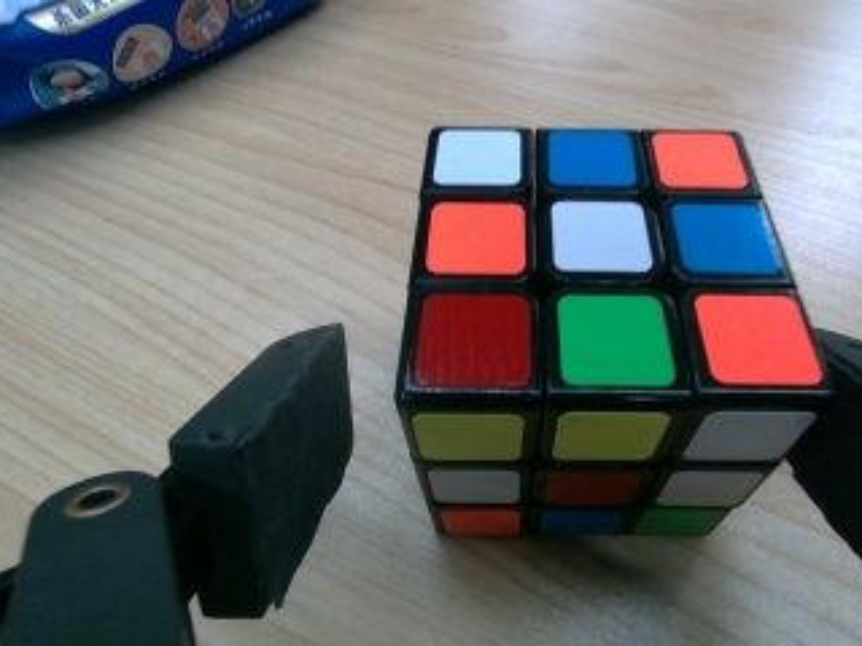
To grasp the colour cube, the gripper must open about 48 millimeters.
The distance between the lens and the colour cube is 64 millimeters.
